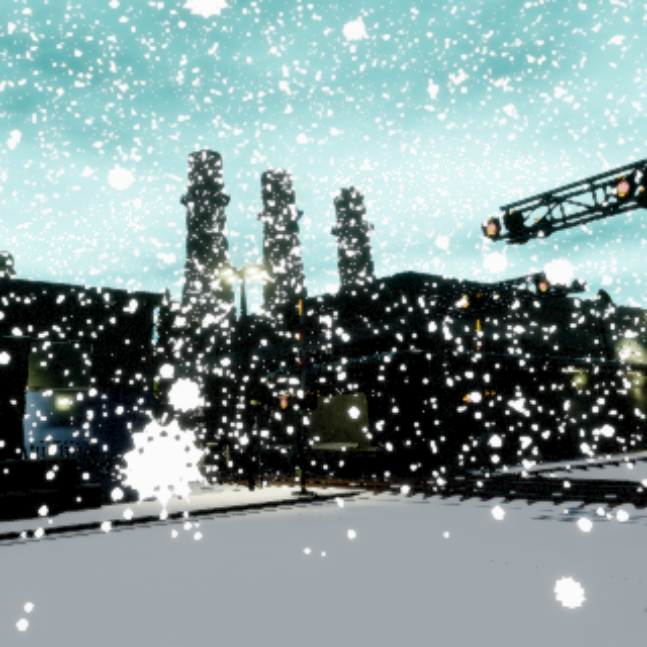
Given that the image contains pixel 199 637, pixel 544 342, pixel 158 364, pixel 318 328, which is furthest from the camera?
pixel 158 364

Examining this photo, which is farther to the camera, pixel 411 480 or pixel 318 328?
pixel 318 328

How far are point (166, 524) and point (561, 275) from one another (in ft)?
66.2

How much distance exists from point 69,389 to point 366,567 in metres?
25.6

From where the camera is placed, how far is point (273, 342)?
4754 centimetres

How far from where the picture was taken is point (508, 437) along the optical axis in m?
42.4

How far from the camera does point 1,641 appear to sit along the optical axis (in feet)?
30.5

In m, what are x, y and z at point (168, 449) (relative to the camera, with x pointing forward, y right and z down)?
(1.04, -0.25, 0.19)

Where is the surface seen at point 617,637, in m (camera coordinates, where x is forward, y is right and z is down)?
(9.26, 3.49, 3.73)

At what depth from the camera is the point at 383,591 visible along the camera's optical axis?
11917mm

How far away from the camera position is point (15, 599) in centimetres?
1177

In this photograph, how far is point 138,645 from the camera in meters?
9.08

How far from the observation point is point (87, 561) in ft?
50.3

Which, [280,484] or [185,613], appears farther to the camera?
[280,484]

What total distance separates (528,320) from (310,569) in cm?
3556

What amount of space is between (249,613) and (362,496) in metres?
17.1

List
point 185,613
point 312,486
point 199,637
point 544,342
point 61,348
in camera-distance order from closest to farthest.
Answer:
1. point 199,637
2. point 185,613
3. point 312,486
4. point 61,348
5. point 544,342

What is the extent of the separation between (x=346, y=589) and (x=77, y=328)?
27785 millimetres

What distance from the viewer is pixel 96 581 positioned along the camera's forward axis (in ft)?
43.1

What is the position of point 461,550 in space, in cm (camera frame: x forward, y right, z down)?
(1553, 283, 475)

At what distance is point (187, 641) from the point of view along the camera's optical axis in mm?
9248

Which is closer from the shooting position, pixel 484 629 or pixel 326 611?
pixel 484 629

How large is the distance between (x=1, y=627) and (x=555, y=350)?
4341 centimetres
